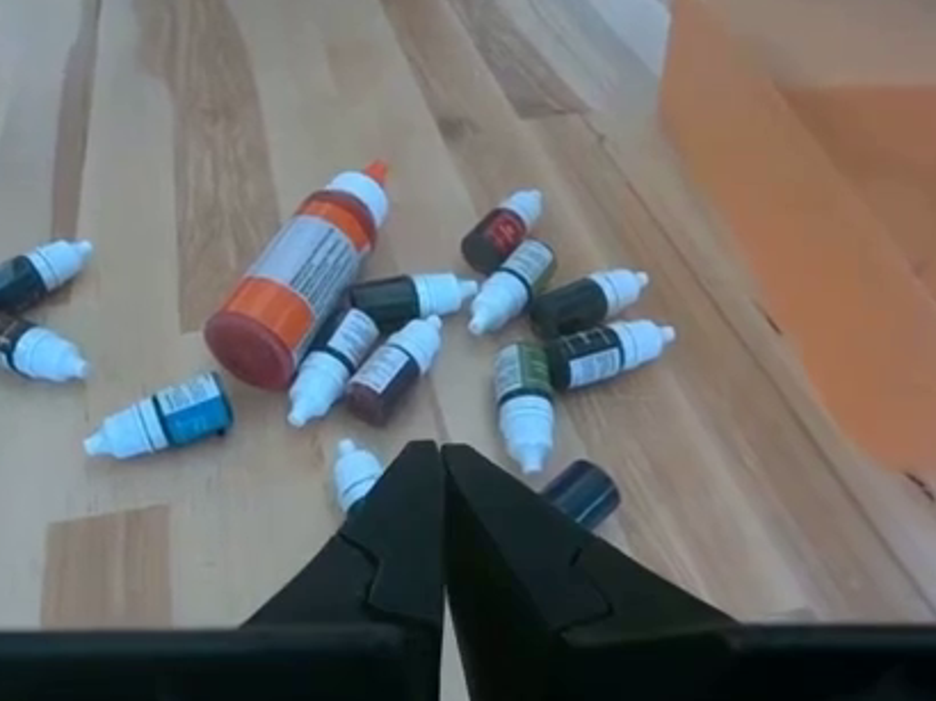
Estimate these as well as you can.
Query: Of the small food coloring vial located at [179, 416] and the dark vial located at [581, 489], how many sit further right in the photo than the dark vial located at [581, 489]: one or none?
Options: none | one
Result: none
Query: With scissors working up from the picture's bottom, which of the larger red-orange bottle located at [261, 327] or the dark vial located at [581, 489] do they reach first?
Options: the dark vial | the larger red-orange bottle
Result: the dark vial
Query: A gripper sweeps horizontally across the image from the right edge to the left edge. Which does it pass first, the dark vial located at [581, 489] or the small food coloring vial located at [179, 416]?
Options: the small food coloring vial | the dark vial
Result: the dark vial
